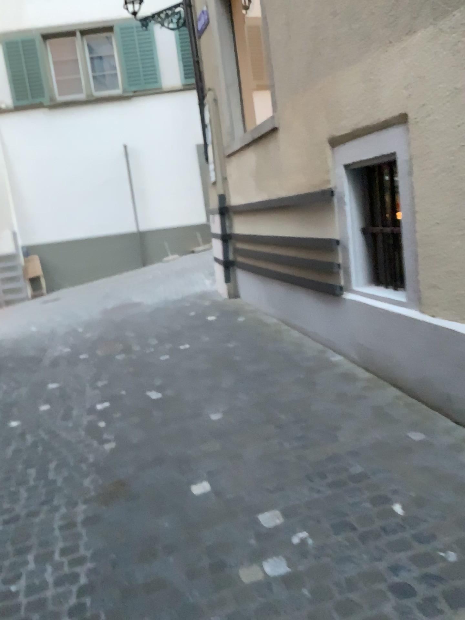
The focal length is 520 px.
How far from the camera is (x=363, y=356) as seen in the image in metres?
3.82

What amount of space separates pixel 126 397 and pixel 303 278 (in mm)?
1911

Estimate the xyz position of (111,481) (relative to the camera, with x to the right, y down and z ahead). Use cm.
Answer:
(-65, 97, 284)

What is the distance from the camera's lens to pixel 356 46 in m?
3.23

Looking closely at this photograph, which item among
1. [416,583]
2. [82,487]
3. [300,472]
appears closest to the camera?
[416,583]

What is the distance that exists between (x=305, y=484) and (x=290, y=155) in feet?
9.85

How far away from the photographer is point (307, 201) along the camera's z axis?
4.48 metres

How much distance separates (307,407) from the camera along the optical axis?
3357mm

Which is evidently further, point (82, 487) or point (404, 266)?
point (404, 266)

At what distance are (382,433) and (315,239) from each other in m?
2.01

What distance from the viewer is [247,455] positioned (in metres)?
2.87

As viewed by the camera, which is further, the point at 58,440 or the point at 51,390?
the point at 51,390

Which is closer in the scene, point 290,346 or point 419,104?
point 419,104

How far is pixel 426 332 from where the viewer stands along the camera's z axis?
9.78ft

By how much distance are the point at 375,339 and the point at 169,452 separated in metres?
1.60

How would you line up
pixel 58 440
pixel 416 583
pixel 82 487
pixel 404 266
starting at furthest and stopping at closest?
pixel 58 440 > pixel 404 266 > pixel 82 487 > pixel 416 583

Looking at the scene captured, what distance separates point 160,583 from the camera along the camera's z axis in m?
2.00

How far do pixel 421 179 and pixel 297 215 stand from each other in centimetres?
201

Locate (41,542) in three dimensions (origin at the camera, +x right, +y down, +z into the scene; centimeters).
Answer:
(-88, 110, 239)

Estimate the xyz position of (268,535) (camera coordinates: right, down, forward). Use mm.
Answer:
(155, 963, 2160)

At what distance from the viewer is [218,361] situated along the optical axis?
4613 millimetres

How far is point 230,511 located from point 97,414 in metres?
1.80

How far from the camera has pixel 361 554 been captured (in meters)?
1.95
